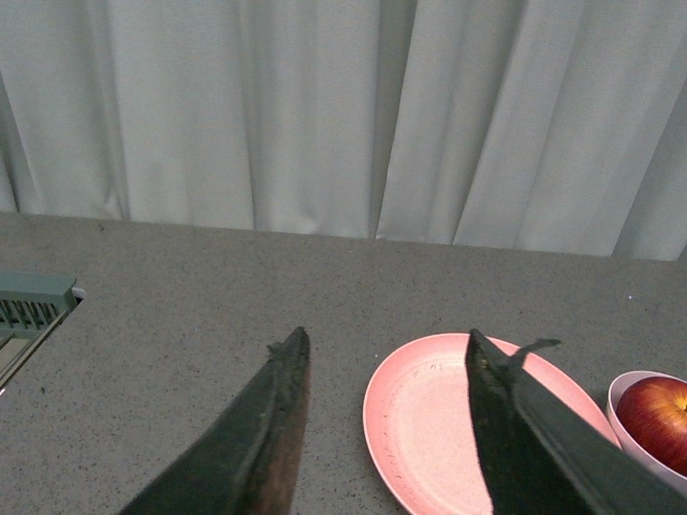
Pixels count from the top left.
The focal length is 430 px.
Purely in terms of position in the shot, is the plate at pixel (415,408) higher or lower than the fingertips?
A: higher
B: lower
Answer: B
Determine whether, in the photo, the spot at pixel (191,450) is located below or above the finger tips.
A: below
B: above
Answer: A
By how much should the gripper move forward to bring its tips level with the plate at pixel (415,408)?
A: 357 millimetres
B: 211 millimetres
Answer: B
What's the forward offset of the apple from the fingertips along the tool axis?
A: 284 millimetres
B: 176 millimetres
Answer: B
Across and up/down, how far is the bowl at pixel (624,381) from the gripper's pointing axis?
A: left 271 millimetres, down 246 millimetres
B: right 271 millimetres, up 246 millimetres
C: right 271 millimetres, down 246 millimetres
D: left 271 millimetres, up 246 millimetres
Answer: C
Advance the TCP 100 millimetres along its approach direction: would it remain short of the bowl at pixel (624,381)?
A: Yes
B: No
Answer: A
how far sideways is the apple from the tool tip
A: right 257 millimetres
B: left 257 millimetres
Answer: A
